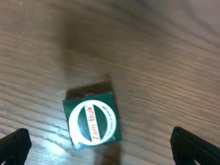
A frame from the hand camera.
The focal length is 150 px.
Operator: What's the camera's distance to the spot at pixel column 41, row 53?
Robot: 0.189 m
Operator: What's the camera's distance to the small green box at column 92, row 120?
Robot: 0.177 m
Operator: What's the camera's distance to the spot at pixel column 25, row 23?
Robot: 0.183 m
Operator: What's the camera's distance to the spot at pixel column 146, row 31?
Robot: 0.209 m
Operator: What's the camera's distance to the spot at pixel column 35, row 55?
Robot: 0.188 m
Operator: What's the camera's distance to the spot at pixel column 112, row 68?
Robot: 0.205 m
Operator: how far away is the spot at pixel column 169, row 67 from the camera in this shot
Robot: 0.218 m
